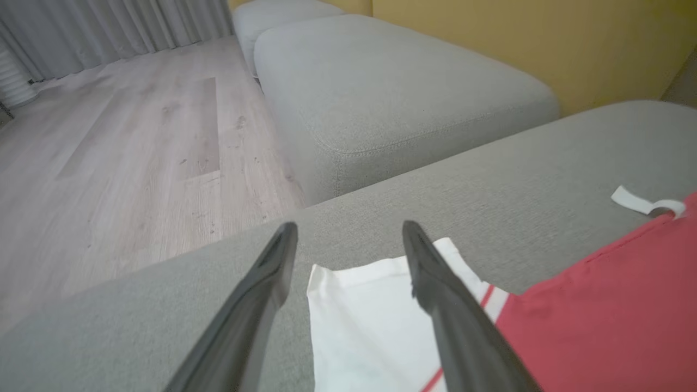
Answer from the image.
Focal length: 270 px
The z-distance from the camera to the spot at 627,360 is 147 mm.
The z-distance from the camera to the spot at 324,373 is 178 mm.
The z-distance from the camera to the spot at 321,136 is 501 mm.
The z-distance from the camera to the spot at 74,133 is 1417 mm.
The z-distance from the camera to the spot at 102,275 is 719 mm.
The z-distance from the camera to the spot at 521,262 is 220 mm.
